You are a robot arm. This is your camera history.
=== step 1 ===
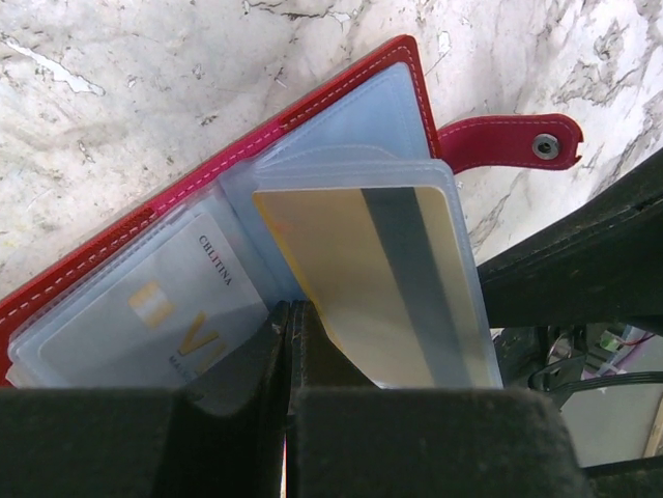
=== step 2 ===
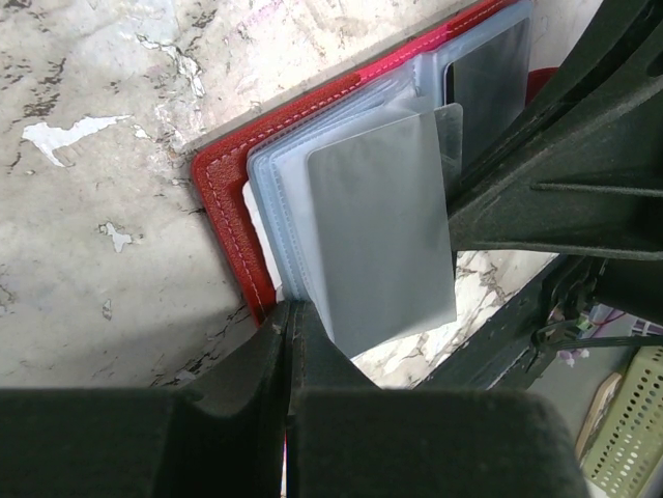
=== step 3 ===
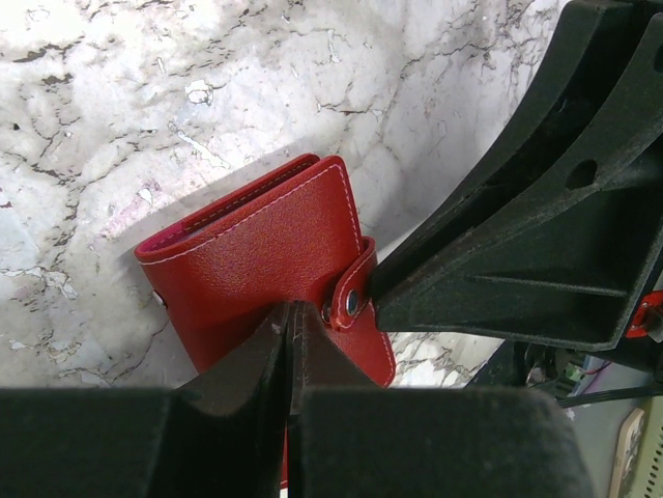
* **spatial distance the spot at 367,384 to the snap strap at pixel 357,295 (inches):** 3.5
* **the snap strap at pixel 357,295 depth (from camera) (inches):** 6.7
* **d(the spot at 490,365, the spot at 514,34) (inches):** 8.1
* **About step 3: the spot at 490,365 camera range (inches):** 12.1
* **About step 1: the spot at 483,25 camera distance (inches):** 7.0
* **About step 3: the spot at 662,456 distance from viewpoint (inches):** 25.9
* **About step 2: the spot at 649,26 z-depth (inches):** 5.5
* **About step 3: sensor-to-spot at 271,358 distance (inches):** 3.7
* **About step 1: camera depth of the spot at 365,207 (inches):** 4.1
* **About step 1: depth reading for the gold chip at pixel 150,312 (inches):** 4.5
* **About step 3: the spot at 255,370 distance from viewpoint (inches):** 3.4
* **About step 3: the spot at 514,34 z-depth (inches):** 10.0
